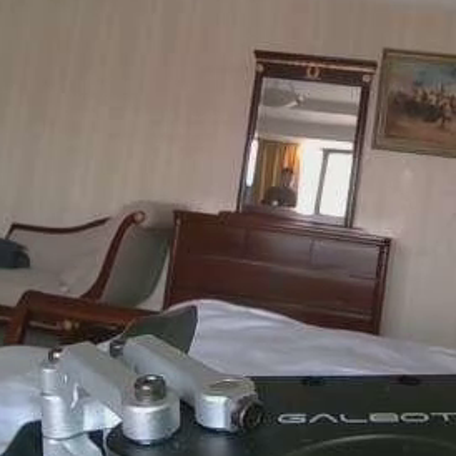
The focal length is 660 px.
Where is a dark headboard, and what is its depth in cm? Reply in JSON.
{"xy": [318, 275], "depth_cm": 326.6}
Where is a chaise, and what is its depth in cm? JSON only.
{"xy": [107, 260], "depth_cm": 315.4}
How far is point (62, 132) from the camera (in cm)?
395.7
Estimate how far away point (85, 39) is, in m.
3.993
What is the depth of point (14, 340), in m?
1.905
